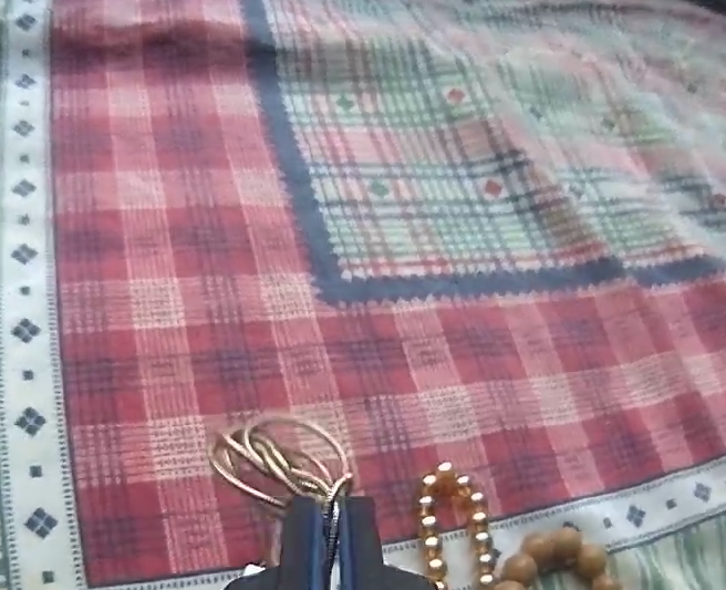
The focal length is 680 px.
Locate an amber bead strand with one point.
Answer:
[446, 513]

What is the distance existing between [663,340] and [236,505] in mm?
193

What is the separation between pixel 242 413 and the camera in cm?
21.4

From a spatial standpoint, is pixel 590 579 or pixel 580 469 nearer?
pixel 590 579

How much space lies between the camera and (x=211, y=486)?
0.198 metres

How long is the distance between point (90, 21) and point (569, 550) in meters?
0.296

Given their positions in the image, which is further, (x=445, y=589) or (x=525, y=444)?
(x=525, y=444)

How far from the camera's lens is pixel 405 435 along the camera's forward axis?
22.6 centimetres

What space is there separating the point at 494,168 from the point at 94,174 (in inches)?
6.82

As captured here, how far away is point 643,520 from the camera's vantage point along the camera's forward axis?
233 millimetres

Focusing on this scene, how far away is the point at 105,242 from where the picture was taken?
23.3cm

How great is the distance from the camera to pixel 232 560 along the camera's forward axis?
0.187m

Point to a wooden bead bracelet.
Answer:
(560,575)

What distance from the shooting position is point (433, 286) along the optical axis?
26.5 cm

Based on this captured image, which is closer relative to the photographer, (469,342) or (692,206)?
(469,342)

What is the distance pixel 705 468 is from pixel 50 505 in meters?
0.243

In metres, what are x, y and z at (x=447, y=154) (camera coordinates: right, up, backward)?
(0.039, 0.065, -0.309)

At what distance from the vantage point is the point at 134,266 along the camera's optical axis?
0.758 ft

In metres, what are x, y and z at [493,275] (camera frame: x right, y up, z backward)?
(0.053, 0.008, -0.276)

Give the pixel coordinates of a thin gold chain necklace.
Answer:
(267, 457)
